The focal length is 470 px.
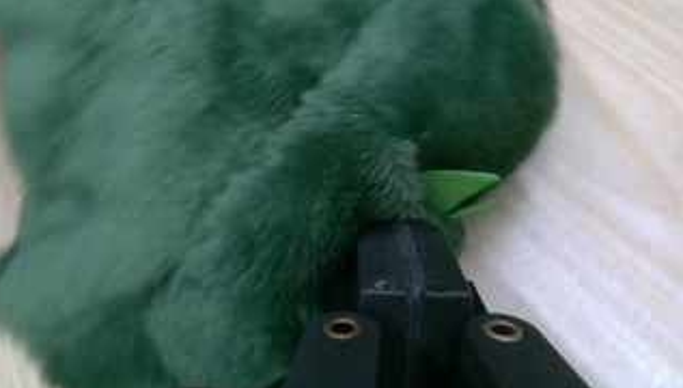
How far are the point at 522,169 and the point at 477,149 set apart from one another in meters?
0.038

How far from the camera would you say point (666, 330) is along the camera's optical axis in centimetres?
11.6

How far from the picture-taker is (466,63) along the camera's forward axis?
104mm

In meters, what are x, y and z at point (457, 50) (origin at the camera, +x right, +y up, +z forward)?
(0.025, 0.031, 0.102)

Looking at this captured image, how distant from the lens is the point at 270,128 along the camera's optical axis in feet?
0.303

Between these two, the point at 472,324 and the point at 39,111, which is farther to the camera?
the point at 39,111

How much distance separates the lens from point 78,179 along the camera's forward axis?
9.8 cm

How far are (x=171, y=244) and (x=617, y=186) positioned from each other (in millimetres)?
123

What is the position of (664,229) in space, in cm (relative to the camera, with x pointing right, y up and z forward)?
(9.0, -1.0, 12.7)

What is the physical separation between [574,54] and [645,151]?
4.2 centimetres

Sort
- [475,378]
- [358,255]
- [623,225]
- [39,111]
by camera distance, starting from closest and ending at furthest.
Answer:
[475,378]
[358,255]
[39,111]
[623,225]

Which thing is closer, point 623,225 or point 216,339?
point 216,339

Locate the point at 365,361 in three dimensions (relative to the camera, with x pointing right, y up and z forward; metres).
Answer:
(0.003, -0.022, 0.062)

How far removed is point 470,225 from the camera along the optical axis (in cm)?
13.8

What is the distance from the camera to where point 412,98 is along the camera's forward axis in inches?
3.81

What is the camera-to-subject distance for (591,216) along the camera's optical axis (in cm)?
13.3

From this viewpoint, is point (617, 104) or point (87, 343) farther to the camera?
point (617, 104)

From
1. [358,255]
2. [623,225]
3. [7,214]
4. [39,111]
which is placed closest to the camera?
[358,255]

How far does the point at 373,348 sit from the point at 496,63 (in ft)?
0.244

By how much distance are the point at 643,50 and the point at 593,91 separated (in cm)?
2.3

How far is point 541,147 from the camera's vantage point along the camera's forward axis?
14.6cm

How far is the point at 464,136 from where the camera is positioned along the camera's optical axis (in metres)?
0.108

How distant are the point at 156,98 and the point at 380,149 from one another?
61mm
